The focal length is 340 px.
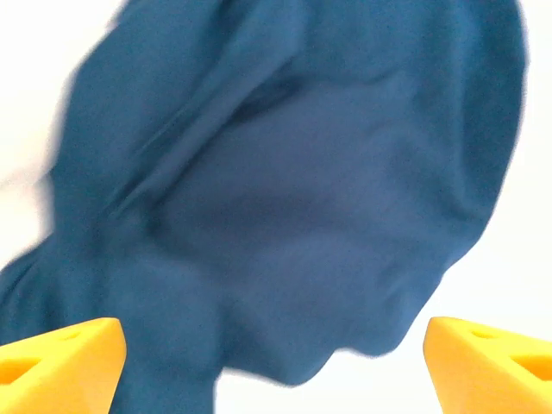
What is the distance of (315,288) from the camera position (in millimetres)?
204

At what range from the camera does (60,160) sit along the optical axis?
0.563ft

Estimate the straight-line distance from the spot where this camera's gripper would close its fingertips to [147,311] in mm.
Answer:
106

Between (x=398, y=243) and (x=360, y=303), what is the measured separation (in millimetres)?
50

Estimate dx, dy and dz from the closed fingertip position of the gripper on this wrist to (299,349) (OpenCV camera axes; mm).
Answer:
(16, 48, 104)

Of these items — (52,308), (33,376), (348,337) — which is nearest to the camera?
(33,376)

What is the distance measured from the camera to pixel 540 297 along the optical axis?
0.284 metres

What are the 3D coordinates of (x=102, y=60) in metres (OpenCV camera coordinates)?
(-0.087, -0.076, 0.173)

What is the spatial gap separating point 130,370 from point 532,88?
384mm

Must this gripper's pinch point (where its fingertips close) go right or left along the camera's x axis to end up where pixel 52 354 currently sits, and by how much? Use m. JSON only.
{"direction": "left", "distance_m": 0.047}

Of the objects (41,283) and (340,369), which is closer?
(41,283)

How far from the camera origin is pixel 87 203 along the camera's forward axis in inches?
6.80

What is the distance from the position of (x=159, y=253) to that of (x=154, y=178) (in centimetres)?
4.1

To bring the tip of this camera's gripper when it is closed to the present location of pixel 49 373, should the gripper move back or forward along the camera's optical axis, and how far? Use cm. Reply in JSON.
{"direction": "back", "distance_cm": 2.8}

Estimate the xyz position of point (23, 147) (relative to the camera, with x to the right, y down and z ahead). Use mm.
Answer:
(-126, -31, 170)

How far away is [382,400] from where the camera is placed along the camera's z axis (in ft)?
0.741

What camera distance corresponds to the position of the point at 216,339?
0.185 meters

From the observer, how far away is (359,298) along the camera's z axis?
8.34 inches

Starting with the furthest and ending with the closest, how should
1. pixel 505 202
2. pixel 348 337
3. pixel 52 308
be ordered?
pixel 505 202 > pixel 348 337 > pixel 52 308

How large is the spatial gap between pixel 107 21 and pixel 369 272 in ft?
0.709

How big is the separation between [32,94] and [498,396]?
0.221 metres

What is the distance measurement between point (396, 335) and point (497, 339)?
0.161m

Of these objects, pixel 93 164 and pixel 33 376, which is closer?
pixel 33 376

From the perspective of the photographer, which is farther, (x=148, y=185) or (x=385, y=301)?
(x=385, y=301)

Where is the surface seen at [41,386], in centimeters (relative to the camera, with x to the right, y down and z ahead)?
(-4.3, 3.3, 6.3)

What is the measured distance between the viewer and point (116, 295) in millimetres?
173

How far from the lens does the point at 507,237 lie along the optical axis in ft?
0.909
